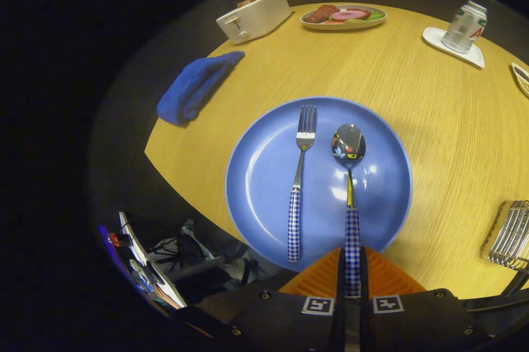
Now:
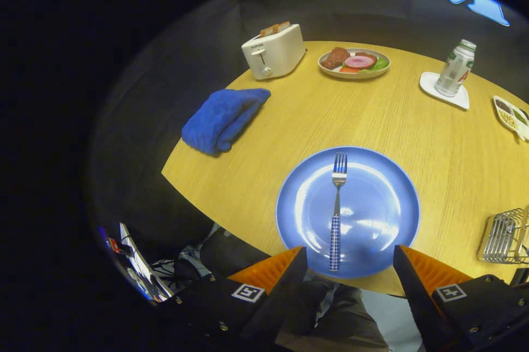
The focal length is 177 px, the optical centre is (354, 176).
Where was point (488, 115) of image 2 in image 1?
[507, 80]
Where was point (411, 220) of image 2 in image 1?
[399, 198]
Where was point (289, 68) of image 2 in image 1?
[269, 29]
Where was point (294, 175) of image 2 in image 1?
[248, 135]
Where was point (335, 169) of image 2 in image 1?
[301, 128]
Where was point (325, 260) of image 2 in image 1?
[281, 246]
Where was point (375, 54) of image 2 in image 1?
[370, 9]
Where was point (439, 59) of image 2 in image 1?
[446, 20]
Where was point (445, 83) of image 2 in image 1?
[453, 37]
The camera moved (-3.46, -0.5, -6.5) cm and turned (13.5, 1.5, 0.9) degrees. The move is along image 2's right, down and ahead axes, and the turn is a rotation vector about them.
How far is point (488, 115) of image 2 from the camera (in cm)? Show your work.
Same point in image 1: (507, 80)
Lens distortion: too large to triangulate
Estimated depth ~ 30.8 cm
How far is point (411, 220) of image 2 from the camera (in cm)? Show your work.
Same point in image 1: (399, 198)
Lens distortion: too large to triangulate
Estimated depth ~ 20.7 cm
